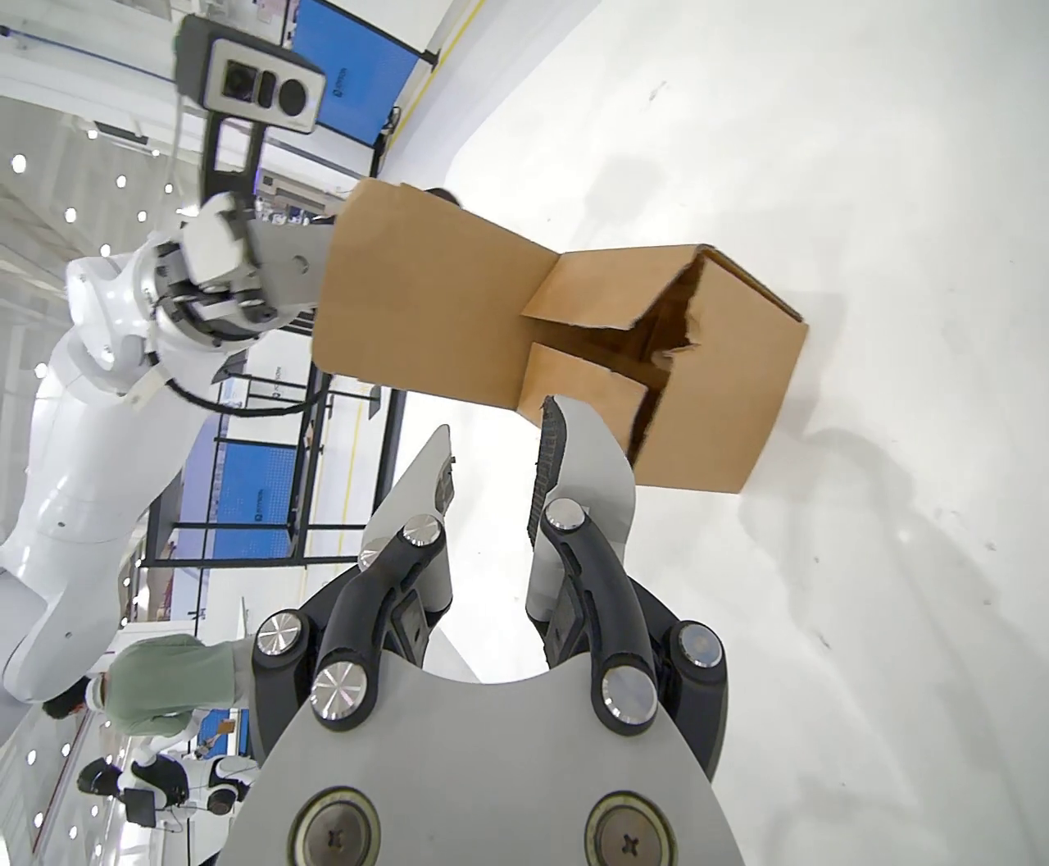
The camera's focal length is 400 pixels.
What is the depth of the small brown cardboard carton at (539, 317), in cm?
16.7
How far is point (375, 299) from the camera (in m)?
0.16
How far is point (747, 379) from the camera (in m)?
0.15
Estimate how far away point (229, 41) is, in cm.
15.8
